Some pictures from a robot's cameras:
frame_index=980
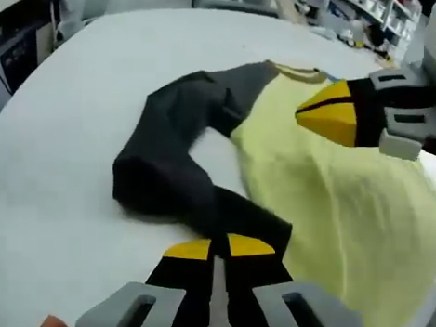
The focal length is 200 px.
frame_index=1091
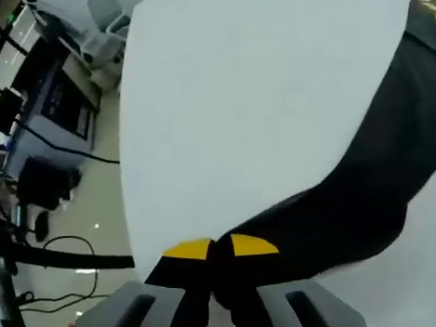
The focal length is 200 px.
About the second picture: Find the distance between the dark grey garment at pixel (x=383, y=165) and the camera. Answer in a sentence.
In camera coordinates, the dark grey garment at pixel (x=383, y=165) has a depth of 87 mm.
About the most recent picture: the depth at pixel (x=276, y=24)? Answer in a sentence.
From where the picture was taken, pixel (x=276, y=24) is about 182 mm away.
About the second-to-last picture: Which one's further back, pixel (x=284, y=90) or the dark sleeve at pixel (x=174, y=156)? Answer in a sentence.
Of pixel (x=284, y=90) and the dark sleeve at pixel (x=174, y=156), the one with the larger depth is pixel (x=284, y=90).
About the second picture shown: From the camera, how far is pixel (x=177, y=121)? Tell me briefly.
The distance from the camera to pixel (x=177, y=121) is 187 mm.
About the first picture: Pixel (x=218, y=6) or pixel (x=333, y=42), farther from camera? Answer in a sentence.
Of the two, pixel (x=218, y=6) and pixel (x=333, y=42), the farther is pixel (x=218, y=6).
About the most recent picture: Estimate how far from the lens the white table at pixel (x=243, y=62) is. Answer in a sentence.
Relative to the camera, the white table at pixel (x=243, y=62) sits at a depth of 179 mm.
